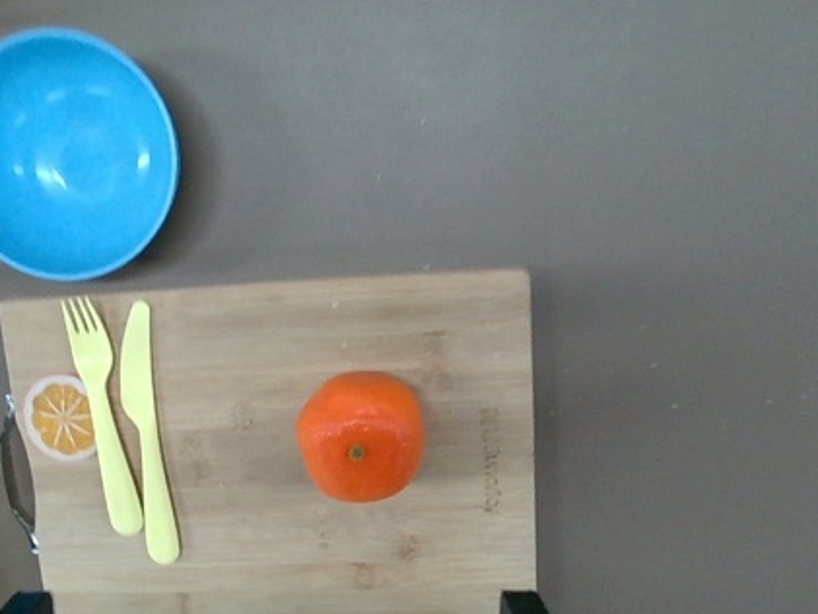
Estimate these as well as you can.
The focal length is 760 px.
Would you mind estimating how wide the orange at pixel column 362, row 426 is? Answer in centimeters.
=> 7.2
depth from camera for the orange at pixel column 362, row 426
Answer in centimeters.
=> 40.8
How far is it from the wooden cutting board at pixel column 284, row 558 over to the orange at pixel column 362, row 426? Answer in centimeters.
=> 13.5
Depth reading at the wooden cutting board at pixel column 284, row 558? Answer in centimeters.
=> 48.9
